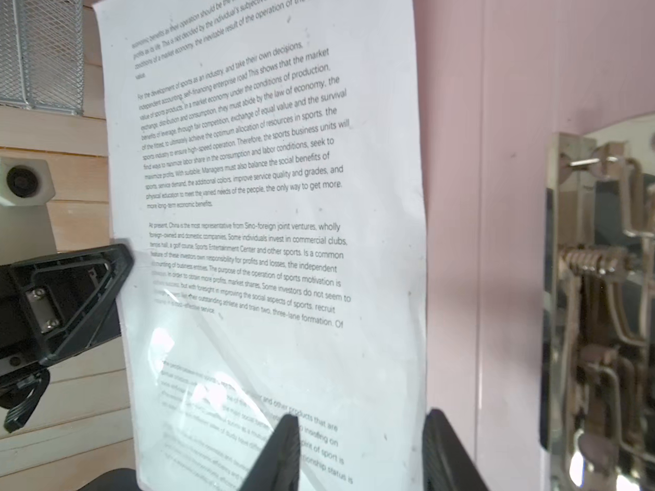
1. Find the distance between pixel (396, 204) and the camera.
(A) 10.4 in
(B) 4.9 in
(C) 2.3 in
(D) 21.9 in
B
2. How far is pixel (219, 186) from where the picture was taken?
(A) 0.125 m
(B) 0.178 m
B
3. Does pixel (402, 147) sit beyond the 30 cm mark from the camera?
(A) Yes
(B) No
B
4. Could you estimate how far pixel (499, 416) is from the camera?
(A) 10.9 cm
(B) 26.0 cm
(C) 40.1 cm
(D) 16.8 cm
A
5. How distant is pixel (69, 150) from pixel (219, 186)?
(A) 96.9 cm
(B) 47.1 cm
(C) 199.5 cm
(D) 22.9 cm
B
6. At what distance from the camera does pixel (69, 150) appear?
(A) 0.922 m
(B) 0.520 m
B
